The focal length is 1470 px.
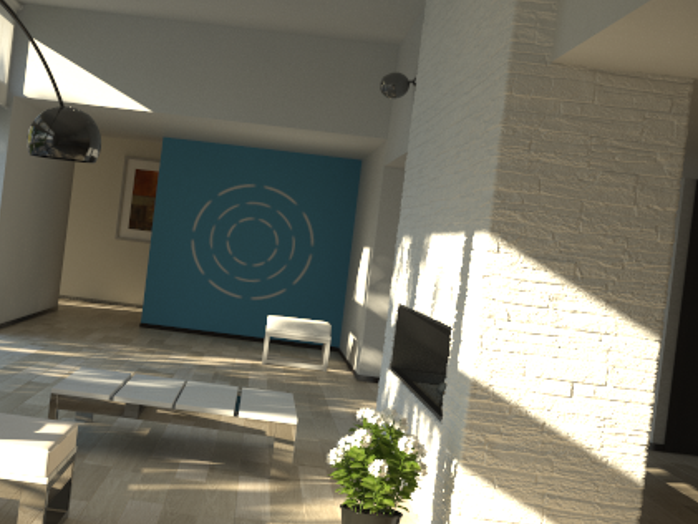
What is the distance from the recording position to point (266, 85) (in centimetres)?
1331

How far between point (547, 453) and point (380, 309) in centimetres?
771

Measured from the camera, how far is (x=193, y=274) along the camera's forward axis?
16.7 metres

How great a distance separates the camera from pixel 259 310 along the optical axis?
1677 cm

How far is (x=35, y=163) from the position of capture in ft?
48.9

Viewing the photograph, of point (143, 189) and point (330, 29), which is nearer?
point (330, 29)

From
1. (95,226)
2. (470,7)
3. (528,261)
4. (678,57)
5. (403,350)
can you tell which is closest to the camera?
(678,57)

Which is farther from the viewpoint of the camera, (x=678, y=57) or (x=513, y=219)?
(x=513, y=219)

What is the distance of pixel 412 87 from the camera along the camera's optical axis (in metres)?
11.5

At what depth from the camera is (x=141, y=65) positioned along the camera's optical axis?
13248 mm

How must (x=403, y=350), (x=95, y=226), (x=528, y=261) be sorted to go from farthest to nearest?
(x=95, y=226), (x=403, y=350), (x=528, y=261)

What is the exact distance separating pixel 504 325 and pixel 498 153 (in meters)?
0.66

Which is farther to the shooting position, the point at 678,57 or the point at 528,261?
the point at 528,261

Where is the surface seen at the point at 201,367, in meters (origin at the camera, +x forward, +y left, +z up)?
(12.70, 1.28, -0.91)

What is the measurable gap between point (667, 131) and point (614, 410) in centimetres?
107

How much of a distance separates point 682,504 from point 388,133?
5792mm

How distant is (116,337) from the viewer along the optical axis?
48.5 ft

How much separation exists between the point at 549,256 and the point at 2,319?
9.31m

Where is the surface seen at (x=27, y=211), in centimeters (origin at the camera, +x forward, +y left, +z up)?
(1474, 327, 51)

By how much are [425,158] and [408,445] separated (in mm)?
2961

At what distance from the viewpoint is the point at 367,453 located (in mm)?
5687

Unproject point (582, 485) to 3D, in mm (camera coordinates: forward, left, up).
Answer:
(5717, -874, -842)

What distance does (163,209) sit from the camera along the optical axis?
1670 cm
